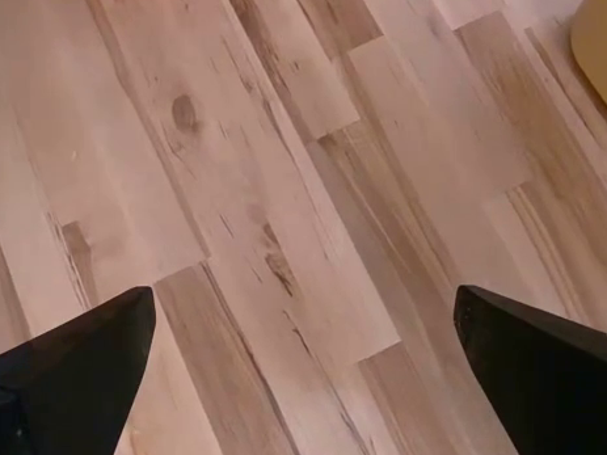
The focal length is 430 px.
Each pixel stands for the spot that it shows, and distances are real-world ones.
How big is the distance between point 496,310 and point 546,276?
222 millimetres

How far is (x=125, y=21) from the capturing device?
0.309 meters

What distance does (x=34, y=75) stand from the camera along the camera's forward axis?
30.0 centimetres

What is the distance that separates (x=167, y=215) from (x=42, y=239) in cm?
8.9

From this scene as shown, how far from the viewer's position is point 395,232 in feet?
0.937

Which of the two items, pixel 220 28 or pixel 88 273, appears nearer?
pixel 88 273

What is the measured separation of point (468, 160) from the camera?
11.62 inches

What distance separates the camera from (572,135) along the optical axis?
0.299 meters

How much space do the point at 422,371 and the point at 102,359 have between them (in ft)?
0.765

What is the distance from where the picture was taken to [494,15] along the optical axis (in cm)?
31.4

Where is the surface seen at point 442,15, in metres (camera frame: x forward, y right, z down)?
(0.313, 0.099, -0.152)

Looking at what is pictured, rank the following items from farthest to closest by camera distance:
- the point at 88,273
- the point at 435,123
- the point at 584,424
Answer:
1. the point at 435,123
2. the point at 88,273
3. the point at 584,424

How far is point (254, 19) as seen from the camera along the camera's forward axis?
0.311 meters

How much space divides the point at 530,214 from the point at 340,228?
0.124 m

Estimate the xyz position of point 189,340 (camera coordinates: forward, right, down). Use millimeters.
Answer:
(270, -74, 73)

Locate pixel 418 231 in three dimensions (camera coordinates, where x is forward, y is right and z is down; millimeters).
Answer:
(286, 75, 3)

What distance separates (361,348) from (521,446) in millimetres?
188

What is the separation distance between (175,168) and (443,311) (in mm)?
202

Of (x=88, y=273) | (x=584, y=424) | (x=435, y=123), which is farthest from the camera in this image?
(x=435, y=123)

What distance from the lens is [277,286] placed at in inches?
10.93

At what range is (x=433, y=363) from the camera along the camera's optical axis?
272mm

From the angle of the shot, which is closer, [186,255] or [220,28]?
[186,255]
